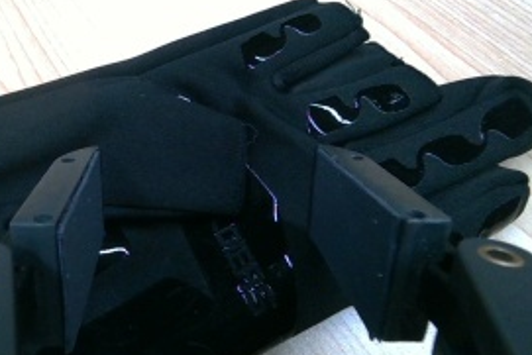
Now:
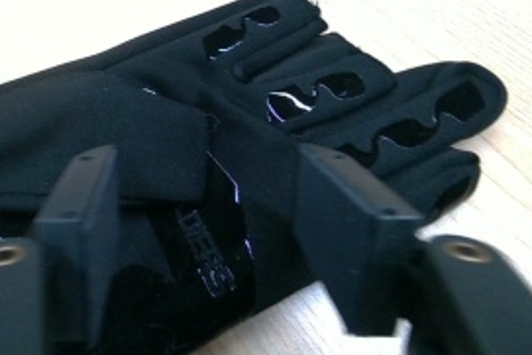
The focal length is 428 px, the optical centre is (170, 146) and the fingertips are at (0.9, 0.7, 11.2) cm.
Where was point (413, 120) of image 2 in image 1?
[459, 136]
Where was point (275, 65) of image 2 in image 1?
[316, 75]
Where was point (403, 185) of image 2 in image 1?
[449, 203]
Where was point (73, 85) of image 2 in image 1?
[109, 90]
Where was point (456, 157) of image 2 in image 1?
[504, 176]
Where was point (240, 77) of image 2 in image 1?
[280, 87]
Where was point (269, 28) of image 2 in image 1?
[309, 37]
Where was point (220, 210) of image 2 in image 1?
[258, 223]
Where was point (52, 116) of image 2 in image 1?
[89, 122]
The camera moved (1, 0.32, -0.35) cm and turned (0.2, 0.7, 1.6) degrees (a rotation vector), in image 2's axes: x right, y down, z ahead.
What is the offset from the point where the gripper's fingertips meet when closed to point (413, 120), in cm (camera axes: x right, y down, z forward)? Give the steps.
Match in image 1: (459, 136)
Lens distortion: small
With the camera's turn undone = (459, 136) rotated by (-0.2, -0.7, -1.6) degrees = (451, 130)
Shift in x = 451 - 413 = 38 px
Pixels from centre = 451 - 170 = 281 px
Depth = (focal length × move right - pixels from centre × move ahead) / shift = (428 × 1 - 281 × (-0.35)) / 38 = (428 - (-98.35)) / 38 = 526.35 / 38 = 13.9 cm
Right of the camera = (x - centre x) × depth / focal length = (413 - 170) × 13.9 / 428 = 7.9 cm
Down from the camera = (y - centre y) × depth / focal length = (120 - 146) × 13.9 / 428 = -0.8 cm
Offset = (right, down, depth) - fingertips = (7.9, -0.8, 13.9) - (0.9, 0.7, 11.2) = (7.0, -1.5, 2.7) cm
If I closed now, would that point be between the fingertips? no
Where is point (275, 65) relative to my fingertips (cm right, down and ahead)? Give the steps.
Match in image 1: (316, 75)
Lens distortion: small
With the camera's turn undone = (316, 75) rotated by (-0.2, -0.7, -1.6) degrees = (308, 73)
Shift in x = 308 - 275 = 33 px
Pixels from centre = 308 - 170 = 138 px
Depth = (focal length × move right - pixels from centre × move ahead) / shift = (428 × 1 - 138 × (-0.35)) / 33 = (428 - (-48.3)) / 33 = 476.3 / 33 = 14.4 cm
Right of the camera = (x - centre x) × depth / focal length = (275 - 170) × 14.4 / 428 = 3.5 cm
Down from the camera = (y - centre y) × depth / focal length = (65 - 146) × 14.4 / 428 = -2.7 cm
Offset = (right, down, depth) - fingertips = (3.5, -2.7, 14.4) - (0.9, 0.7, 11.2) = (2.6, -3.4, 3.2) cm
If I closed now, would that point be between the fingertips? no
